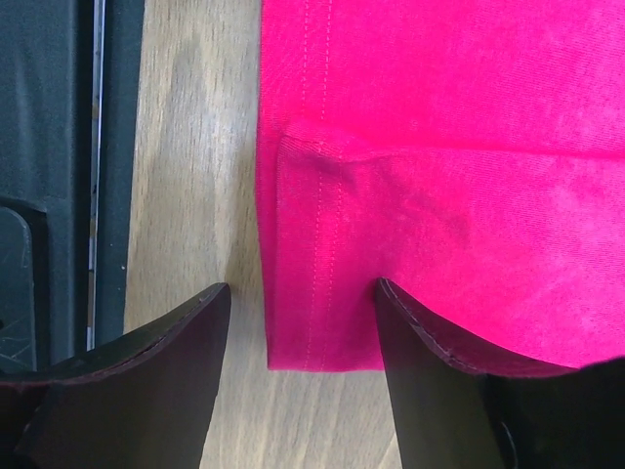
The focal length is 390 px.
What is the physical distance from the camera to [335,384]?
0.17m

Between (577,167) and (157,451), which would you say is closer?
(157,451)

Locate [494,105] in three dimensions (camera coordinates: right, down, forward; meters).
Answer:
(0.060, -0.044, 0.128)

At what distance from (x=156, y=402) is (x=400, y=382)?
0.06 m

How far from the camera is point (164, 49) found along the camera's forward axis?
0.417ft

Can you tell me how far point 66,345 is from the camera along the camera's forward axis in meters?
0.17

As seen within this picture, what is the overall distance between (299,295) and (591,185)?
0.11 metres

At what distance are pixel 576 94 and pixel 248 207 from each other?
4.64 inches

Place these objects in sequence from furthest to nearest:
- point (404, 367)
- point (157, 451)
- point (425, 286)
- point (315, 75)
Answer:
point (425, 286), point (315, 75), point (404, 367), point (157, 451)

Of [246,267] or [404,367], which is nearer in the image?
[404,367]

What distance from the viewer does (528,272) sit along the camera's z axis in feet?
0.47

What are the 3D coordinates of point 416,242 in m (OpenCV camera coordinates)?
(0.037, 0.002, 0.142)

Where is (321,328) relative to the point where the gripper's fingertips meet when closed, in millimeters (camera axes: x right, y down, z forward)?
(8, 17, 5)

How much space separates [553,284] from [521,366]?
98mm

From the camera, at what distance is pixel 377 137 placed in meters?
0.13

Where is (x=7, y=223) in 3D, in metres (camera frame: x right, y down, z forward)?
(-0.123, -0.006, 0.153)

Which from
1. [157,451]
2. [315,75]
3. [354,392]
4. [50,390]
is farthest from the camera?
[354,392]

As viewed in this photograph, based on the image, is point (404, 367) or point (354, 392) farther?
point (354, 392)

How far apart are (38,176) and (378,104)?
128 millimetres

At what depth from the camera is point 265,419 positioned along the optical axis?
174 mm

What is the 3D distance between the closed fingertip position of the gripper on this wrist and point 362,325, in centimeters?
3.0

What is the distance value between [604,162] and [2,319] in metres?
0.25

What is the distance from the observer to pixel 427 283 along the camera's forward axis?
0.481ft

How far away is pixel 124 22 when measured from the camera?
127 mm

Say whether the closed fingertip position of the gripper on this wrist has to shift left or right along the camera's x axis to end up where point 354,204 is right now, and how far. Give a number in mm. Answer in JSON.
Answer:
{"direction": "right", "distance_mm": 20}

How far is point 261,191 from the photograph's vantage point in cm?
13.9

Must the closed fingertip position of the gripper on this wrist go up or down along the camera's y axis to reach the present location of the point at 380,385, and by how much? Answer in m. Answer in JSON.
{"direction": "down", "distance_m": 0.045}
